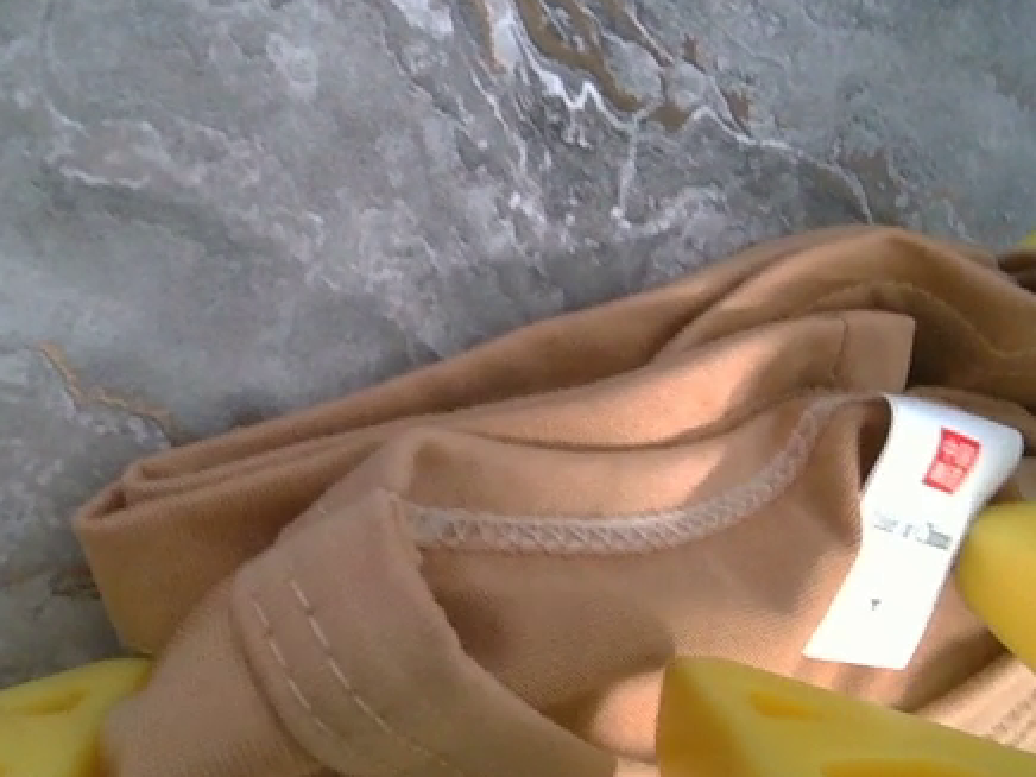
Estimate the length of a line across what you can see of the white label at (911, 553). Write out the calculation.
Real size ≈ 3.4 cm
Edges: (874, 667), (959, 412)
Size in the image = √((959 − 874)² + (667 − 412)²) = 269 px
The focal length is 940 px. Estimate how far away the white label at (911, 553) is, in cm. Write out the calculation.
Distance from the camera = focal length × real size / size in the image = 940 × 3.4 / 269 = 11.9 cm
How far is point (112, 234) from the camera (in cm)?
8.9
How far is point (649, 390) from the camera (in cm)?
10.5
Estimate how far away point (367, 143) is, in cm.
10.4
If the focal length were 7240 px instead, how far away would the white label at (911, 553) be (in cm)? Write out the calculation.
Distance from the camera = focal length × real size / size in the image = 7240 × 3.4 / 269 = 91.5 cm
